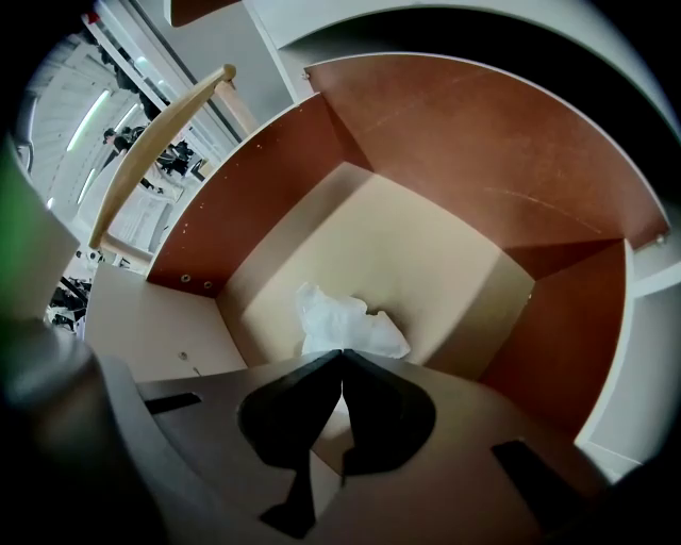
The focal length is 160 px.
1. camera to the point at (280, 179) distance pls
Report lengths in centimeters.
Depth: 16 cm.
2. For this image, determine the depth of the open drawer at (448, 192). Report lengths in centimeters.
Approximately 13 cm.
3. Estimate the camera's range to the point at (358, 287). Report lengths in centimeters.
About 15 cm.
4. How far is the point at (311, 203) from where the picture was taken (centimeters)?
Its depth is about 19 cm.
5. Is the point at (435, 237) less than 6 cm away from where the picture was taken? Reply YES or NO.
NO.
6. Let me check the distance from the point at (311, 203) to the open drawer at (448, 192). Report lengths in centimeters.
I'd say 16 cm.
